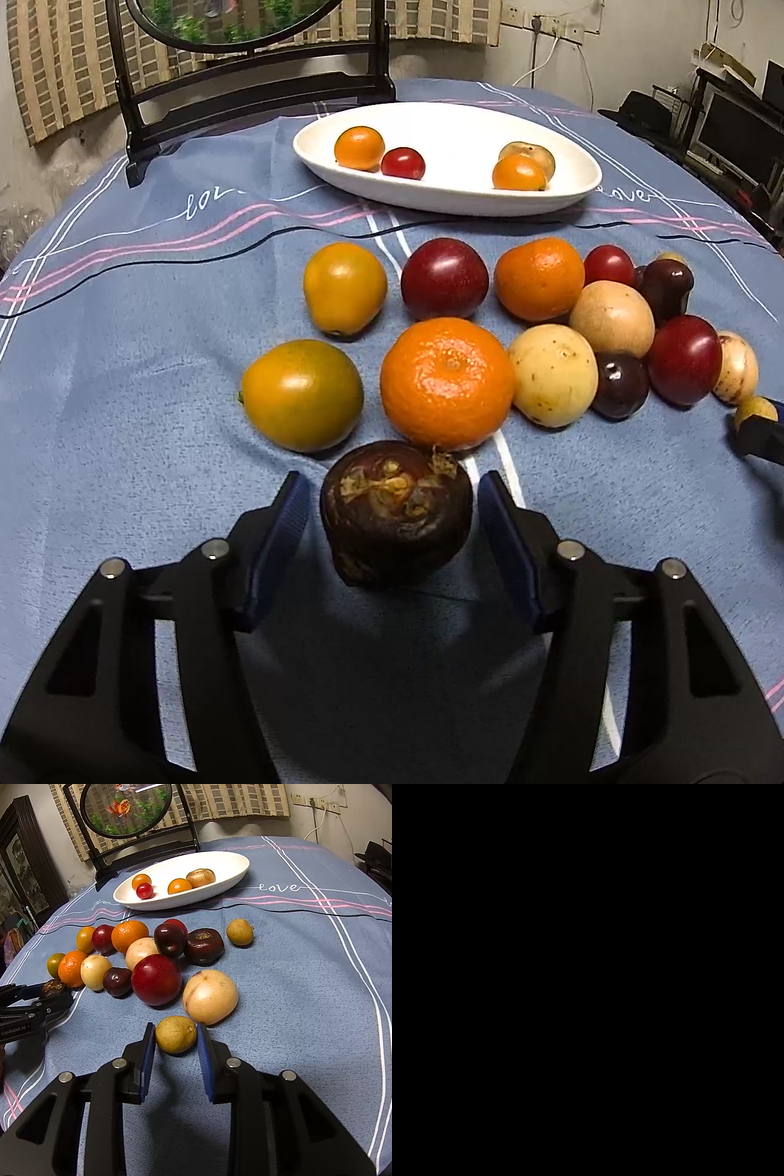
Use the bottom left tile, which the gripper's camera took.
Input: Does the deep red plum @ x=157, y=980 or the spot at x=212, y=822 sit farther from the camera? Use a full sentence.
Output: In terms of distance to the camera, between the deep red plum @ x=157, y=980 and the spot at x=212, y=822 the larger belongs to the spot at x=212, y=822.
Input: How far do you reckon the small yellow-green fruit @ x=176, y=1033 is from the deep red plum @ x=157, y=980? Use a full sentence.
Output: Taking depth into account, the small yellow-green fruit @ x=176, y=1033 and the deep red plum @ x=157, y=980 are 4.5 cm apart.
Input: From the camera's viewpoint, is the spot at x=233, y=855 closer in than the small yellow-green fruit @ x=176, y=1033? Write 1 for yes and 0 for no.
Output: 0
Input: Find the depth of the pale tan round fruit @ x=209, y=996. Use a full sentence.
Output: The distance from the camera to the pale tan round fruit @ x=209, y=996 is 12.1 cm.
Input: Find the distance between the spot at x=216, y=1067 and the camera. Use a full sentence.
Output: In this image, the depth of the spot at x=216, y=1067 is roughly 7.6 cm.
